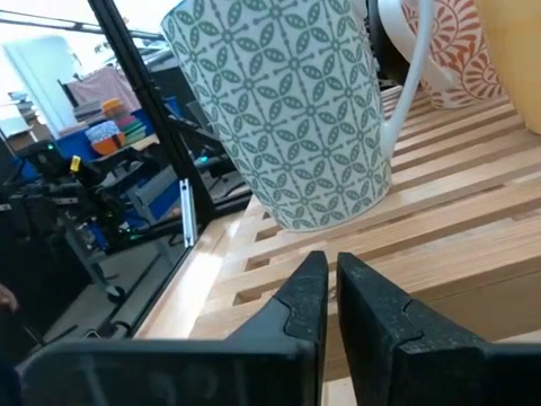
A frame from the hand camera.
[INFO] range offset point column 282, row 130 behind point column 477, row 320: 3.7 centimetres
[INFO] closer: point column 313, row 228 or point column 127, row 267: point column 313, row 228
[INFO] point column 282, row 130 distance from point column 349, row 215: 5.3 centimetres
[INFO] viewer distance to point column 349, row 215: 17.0 centimetres
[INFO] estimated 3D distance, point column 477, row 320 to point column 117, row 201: 96.8 centimetres
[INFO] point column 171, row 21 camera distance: 14.1 centimetres
